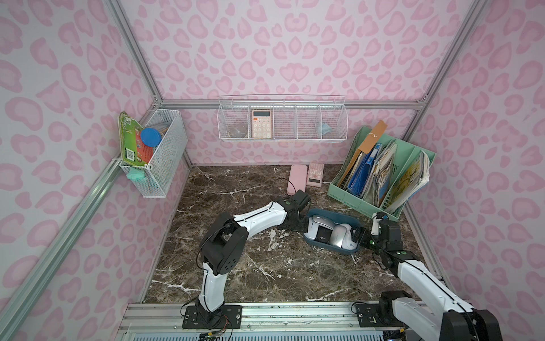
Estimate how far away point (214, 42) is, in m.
0.805
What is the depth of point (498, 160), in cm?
67.6
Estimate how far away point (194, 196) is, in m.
1.097
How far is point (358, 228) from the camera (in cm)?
80.3
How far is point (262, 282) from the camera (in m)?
0.825
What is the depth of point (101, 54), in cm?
67.4
